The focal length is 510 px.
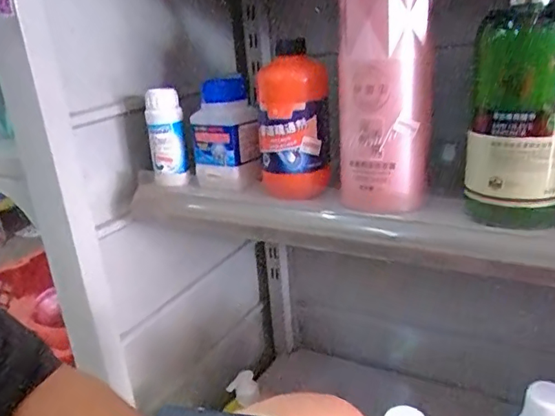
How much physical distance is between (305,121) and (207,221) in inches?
6.54

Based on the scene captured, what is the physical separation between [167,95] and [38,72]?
0.439ft

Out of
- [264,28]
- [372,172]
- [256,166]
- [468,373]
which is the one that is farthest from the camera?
[468,373]

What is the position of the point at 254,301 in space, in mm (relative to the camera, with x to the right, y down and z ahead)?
(-40, 159, 874)

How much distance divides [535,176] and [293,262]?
53.2 cm

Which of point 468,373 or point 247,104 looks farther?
point 468,373

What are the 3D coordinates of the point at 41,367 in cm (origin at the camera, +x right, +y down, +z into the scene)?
(-14.2, 9.6, 30.9)

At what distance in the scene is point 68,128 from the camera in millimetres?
512

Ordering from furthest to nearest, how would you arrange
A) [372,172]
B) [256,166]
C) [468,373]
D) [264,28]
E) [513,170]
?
[468,373] > [264,28] > [256,166] > [372,172] > [513,170]

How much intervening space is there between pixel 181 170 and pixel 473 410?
2.069 ft

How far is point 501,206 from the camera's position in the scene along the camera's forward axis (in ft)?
1.39

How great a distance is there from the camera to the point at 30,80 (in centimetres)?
48.7

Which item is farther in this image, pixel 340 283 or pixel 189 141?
pixel 340 283

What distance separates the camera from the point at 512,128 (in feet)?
1.32

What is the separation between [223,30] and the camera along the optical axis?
77.7 centimetres

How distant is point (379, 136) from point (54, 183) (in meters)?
0.33

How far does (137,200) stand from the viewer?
2.016 ft

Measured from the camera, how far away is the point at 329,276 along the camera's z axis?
87.3cm

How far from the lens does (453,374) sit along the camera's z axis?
85.1 centimetres

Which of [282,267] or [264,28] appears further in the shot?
[282,267]

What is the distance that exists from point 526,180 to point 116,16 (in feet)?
1.48

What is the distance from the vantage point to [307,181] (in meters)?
0.50

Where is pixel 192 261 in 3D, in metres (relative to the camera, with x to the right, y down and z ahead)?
(-0.131, 0.083, 0.799)
